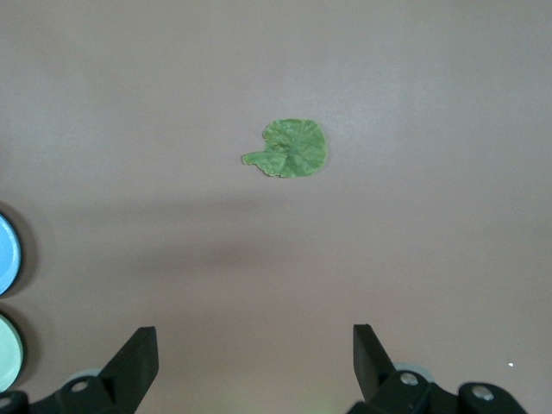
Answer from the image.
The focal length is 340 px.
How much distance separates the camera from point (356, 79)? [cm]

56.7 cm

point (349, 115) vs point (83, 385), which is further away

Point (349, 115)

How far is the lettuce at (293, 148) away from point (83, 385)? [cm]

51.6 cm

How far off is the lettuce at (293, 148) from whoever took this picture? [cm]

58.6 cm

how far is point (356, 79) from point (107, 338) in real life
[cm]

67.0 cm

